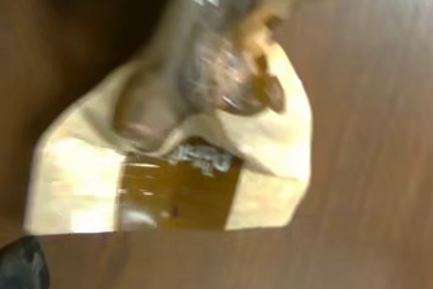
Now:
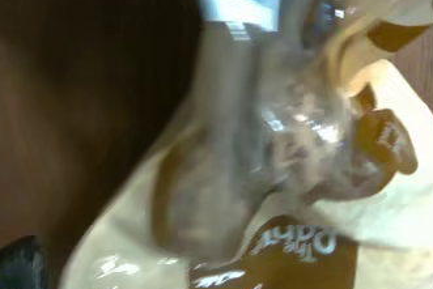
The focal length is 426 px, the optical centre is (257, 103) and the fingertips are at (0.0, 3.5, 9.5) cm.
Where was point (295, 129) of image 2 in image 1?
[215, 67]
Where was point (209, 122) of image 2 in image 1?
[163, 55]
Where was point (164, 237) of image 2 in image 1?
[119, 125]
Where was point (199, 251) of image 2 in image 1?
[139, 141]
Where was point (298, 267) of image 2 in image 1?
[200, 179]
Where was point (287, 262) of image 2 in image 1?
[193, 174]
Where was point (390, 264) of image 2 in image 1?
[261, 184]
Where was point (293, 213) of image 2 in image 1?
[204, 134]
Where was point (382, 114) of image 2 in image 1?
[270, 77]
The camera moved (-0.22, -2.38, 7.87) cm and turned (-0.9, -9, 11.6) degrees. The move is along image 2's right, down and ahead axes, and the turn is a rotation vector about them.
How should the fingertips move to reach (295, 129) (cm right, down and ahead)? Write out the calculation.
Same point in image 1: (215, 67)
Lens distortion: small
With the camera's turn undone = (215, 67) rotated by (0.9, 9, -11.6) degrees = (275, 63)
Parallax in y = 63 - 129 = -66 px
Pixels from centre = 63 - 103 = -40 px
Depth = (focal length × move down - pixels from centre × move ahead) / parallax = (426 × (-2.38) - (-40) × 7.87) / (-66) = (-1013.88 - (-314.8)) / (-66) = -699.08 / (-66) = 10.6 cm
Right of the camera = (x - centre x) × depth / focal length = (295 - 257) × 10.6 / 426 = 0.9 cm
Down from the camera = (y - centre y) × depth / focal length = (129 - 103) × 10.6 / 426 = 0.6 cm
Offset = (right, down, depth) - fingertips = (0.9, 0.6, 10.6) - (0.0, 3.5, 9.5) = (0.9, -2.9, 1.1) cm
Would the fingertips close on that exact spot? no
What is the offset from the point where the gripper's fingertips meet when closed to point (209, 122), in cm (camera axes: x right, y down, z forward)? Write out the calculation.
Same point in image 1: (163, 55)
Lens distortion: small
With the camera's turn undone = (163, 55) rotated by (0.9, 9, -11.6) degrees = (223, 62)
Parallax in y = 62 - 122 = -60 px
Pixels from centre = 62 - 103 = -41 px
Depth = (focal length × move down - pixels from centre × move ahead) / parallax = (426 × (-2.38) - (-41) × 7.87) / (-60) = (-1013.88 - (-322.67)) / (-60) = -691.21 / (-60) = 11.5 cm
Right of the camera = (x - centre x) × depth / focal length = (209 - 257) × 11.5 / 426 = -1.3 cm
Down from the camera = (y - centre y) × depth / focal length = (122 - 103) × 11.5 / 426 = 0.5 cm
Offset = (right, down, depth) - fingertips = (-1.3, 0.5, 11.5) - (0.0, 3.5, 9.5) = (-1.3, -3.0, 2.0) cm
Would the fingertips close on that exact spot? no
